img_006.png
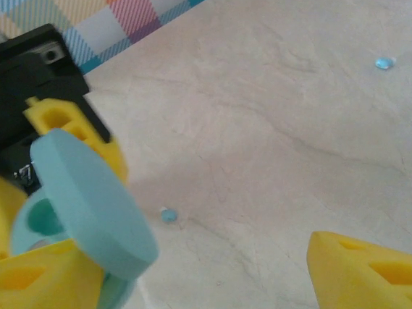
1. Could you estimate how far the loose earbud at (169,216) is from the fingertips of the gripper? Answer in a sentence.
Distance from the claw tips to the loose earbud at (169,216) is estimated at 331 millimeters.
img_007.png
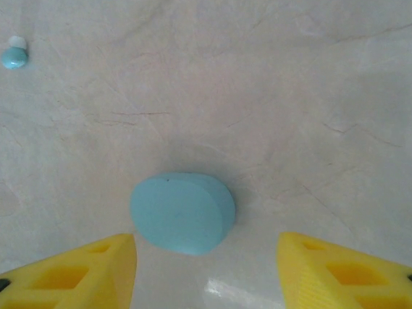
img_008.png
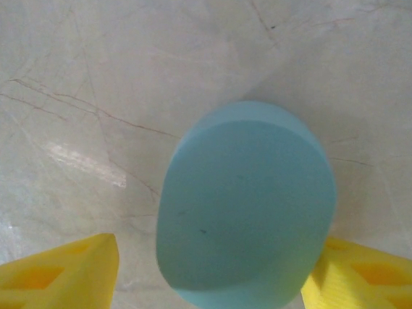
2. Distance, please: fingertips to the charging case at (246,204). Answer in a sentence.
Right now, the charging case at (246,204) is 34 millimeters from the gripper tips.
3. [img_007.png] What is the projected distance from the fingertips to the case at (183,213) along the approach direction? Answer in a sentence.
Measured along the approach axis, the fingertips are short of the case at (183,213) by 47 millimeters.
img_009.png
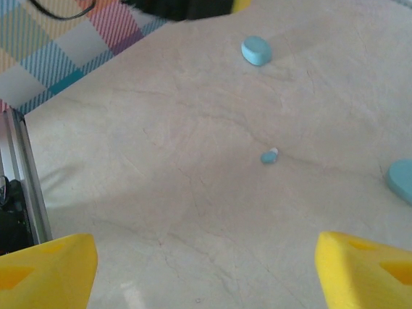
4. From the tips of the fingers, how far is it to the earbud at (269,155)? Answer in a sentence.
The earbud at (269,155) sits 325 millimeters from the gripper's fingertips.
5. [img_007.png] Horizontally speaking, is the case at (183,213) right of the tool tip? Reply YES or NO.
NO
